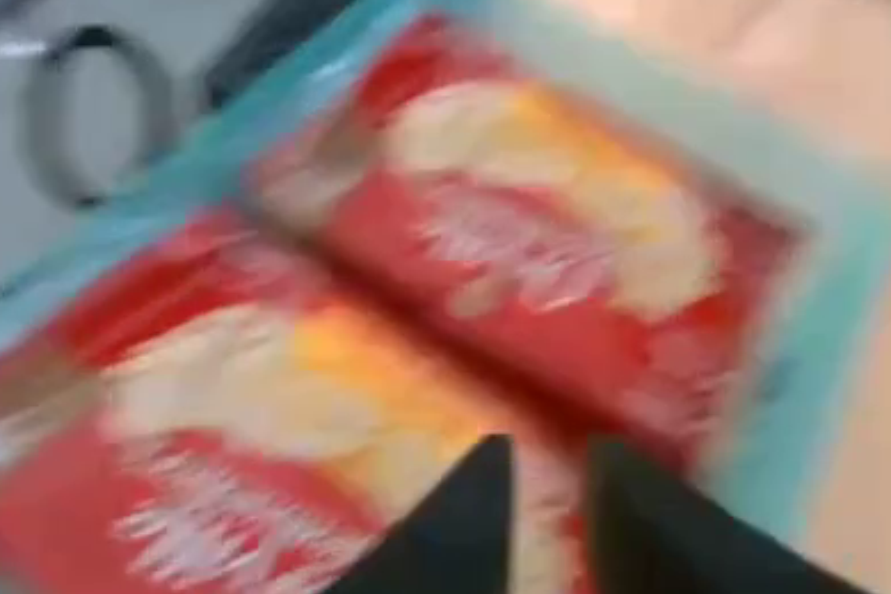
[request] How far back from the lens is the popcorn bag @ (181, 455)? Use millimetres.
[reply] Relative to the camera, the popcorn bag @ (181, 455) sits at a depth of 167mm.
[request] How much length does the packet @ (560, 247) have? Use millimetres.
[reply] The span of the packet @ (560, 247) along its longest direction is 149mm.
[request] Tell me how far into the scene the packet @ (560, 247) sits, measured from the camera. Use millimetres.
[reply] The packet @ (560, 247) has a depth from the camera of 230mm.
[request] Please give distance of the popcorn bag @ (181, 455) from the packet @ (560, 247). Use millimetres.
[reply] Going straight from the popcorn bag @ (181, 455) to the packet @ (560, 247) covers 124mm.
